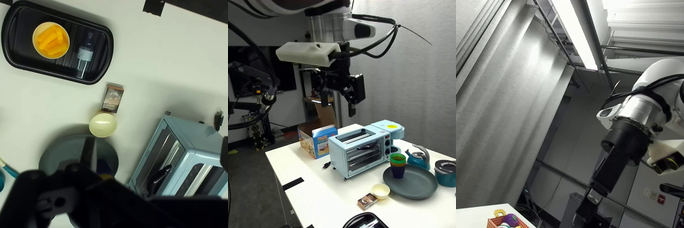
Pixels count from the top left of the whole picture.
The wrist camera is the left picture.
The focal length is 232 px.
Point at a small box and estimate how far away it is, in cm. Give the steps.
Location: (112, 99)
Endpoints: (108, 113), (116, 84)
Size in the image = sqrt((116 - 108)^2 + (113 - 84)^2) = 30 px
Actual size: about 8.7 cm
Distance = focal length * actual size / size in the image = 232 * 8.7 / 30 = 67.3 cm
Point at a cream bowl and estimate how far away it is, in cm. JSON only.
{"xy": [102, 125], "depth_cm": 68.3}
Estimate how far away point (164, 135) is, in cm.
68.5
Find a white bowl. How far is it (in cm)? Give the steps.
Location: (42, 28)
Endpoints: (38, 53), (63, 27)
Size in the image = sqrt((63 - 38)^2 + (53 - 27)^2) = 36 px
Actual size: about 8.3 cm
Distance = focal length * actual size / size in the image = 232 * 8.3 / 36 = 53.5 cm
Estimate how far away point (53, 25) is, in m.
0.525
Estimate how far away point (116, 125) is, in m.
0.687
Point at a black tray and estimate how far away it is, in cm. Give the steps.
Location: (18, 38)
Endpoints: (1, 28), (111, 60)
Size in the image = sqrt((111 - 1)^2 + (60 - 28)^2) = 115 px
Actual size: about 25.7 cm
Distance = focal length * actual size / size in the image = 232 * 25.7 / 115 = 51.8 cm
